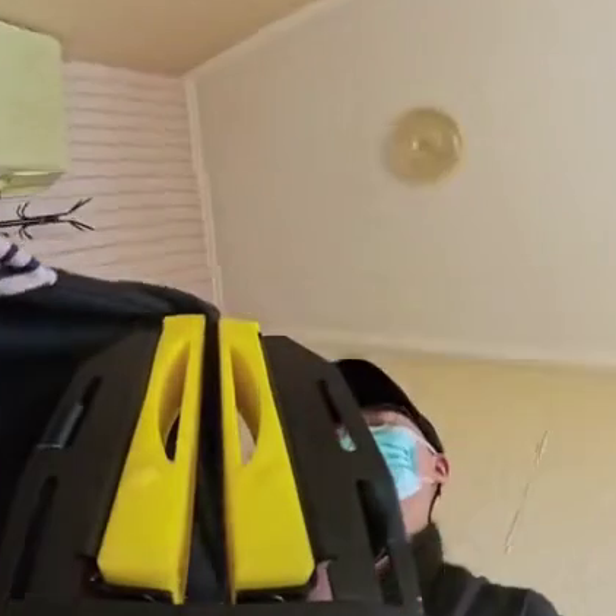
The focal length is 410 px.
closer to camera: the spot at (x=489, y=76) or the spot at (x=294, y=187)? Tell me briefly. The spot at (x=489, y=76) sits closer.
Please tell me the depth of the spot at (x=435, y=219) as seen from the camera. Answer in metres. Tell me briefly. It's roughly 2.45 m from the lens.
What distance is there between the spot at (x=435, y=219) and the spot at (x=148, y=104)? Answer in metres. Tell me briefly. roughly 2.42 m
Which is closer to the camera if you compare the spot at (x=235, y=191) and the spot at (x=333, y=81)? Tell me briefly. The spot at (x=333, y=81) is closer to the camera.
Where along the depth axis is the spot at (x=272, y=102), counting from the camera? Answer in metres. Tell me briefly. About 2.93 m.
